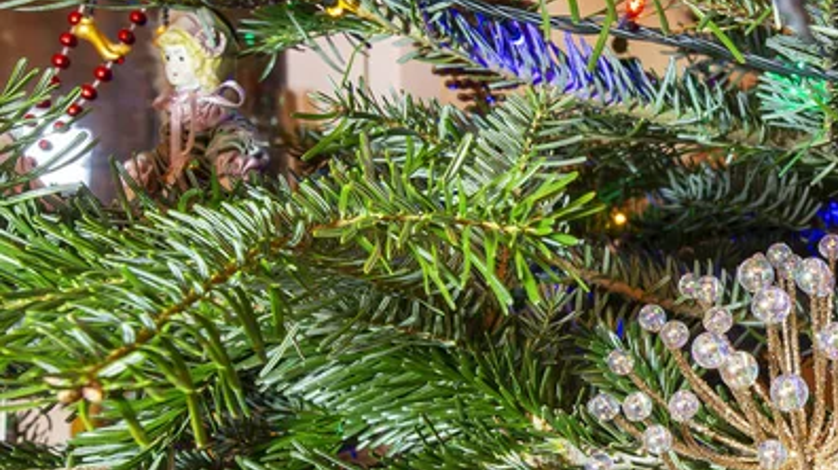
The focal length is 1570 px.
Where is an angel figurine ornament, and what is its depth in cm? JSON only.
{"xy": [199, 109], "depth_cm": 59.3}
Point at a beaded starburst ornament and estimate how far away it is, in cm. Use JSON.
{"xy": [796, 401], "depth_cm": 39.4}
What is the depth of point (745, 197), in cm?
51.9
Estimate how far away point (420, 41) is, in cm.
45.6
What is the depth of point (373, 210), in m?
0.38
